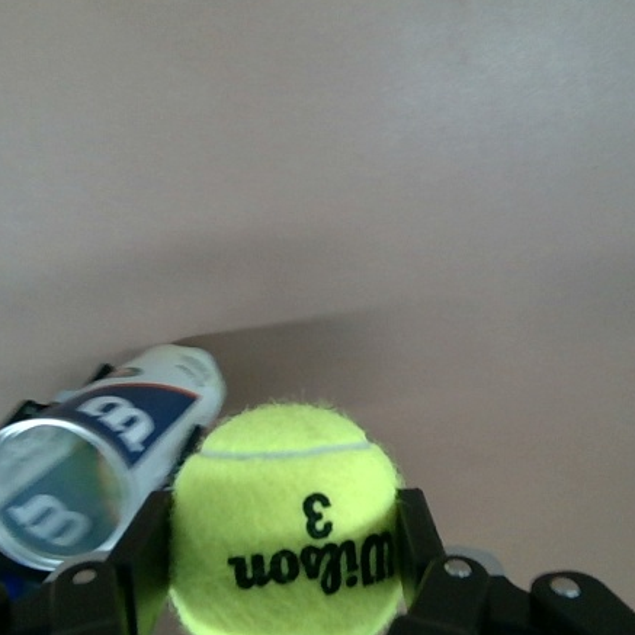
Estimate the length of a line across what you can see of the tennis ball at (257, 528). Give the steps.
Actual span: about 5.5 cm
Endpoints: (172, 528), (394, 528)
Span in pixels = 394 - 172 = 222 px
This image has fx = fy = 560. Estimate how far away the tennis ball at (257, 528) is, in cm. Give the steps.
Depth = focal length * actual span / span in pixels = 560 * 5.5 / 222 = 13.9 cm
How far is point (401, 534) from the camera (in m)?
0.137
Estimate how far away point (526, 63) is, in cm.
40.3
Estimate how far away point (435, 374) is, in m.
0.461
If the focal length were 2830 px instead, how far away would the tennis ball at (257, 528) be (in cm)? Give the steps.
Depth = focal length * actual span / span in pixels = 2830 * 5.5 / 222 = 70.1 cm
